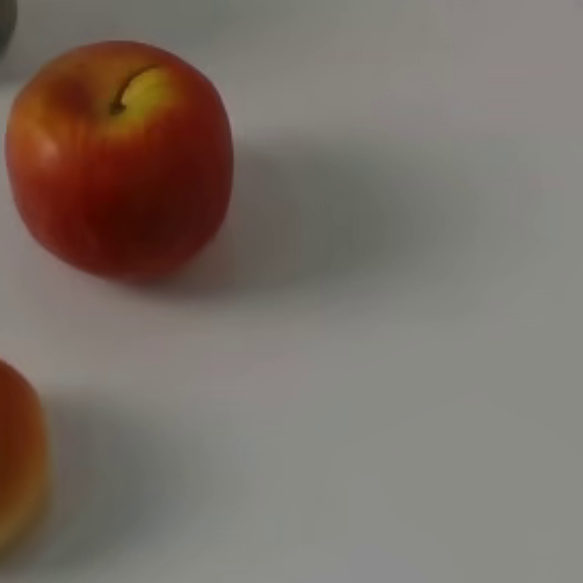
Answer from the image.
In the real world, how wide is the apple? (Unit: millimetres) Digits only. 75
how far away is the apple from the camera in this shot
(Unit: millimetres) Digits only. 413
